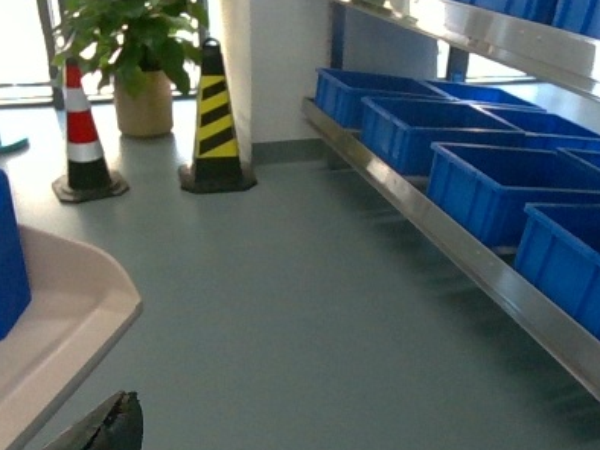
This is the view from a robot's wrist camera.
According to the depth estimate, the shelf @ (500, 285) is 1.48 meters from the camera.
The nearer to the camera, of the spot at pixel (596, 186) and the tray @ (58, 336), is the tray @ (58, 336).
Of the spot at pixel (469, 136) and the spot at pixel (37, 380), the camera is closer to the spot at pixel (37, 380).
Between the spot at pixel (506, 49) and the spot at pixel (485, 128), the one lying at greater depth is the spot at pixel (485, 128).
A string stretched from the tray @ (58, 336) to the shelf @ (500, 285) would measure 1.32 meters.
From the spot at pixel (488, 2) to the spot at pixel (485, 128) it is 0.81 meters.
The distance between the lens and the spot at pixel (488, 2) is 1.49 meters.
